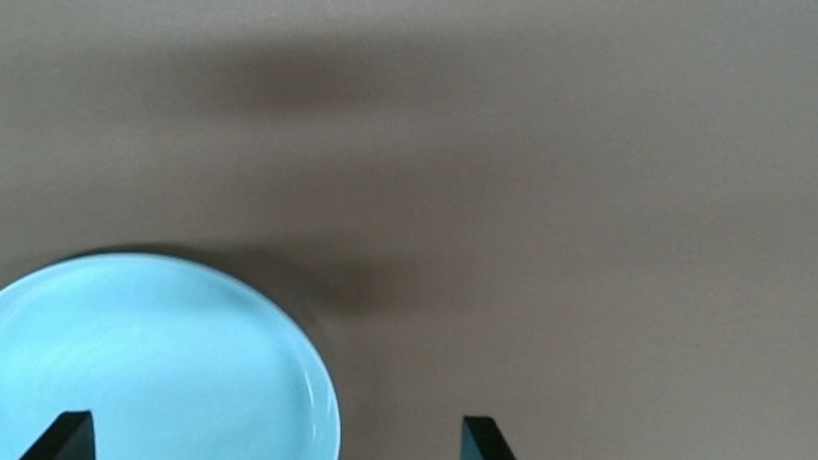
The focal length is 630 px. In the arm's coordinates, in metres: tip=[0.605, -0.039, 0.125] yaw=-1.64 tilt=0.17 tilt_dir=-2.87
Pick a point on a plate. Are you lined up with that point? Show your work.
Plate: pixel (137, 417)
Spot straight below the gripper: (282, 258)
Offset right in the image ≈ -0.074 m
Offset up in the image ≈ -0.081 m
Image right, in the arm's axes = (cos(yaw), sin(yaw)) = (cos(-1.64), sin(-1.64)) = (-0.069, -0.998)
Image up, in the arm's axes = (-sin(yaw), cos(yaw)) = (0.998, -0.069)
Move = offset right × image right + offset up × image up = -0.074 × (-0.069, -0.998) + (-0.081) × (0.998, -0.069) = (-0.076, 0.079) m
Goal = tip + move = (0.605, -0.039) + (-0.076, 0.079) = (0.529, 0.040) m
Distance to move = √((-0.076)² + 0.079²) = 0.110 m
Lined up (within 0.02 m)? 0.110 ≥ 0.02, so no
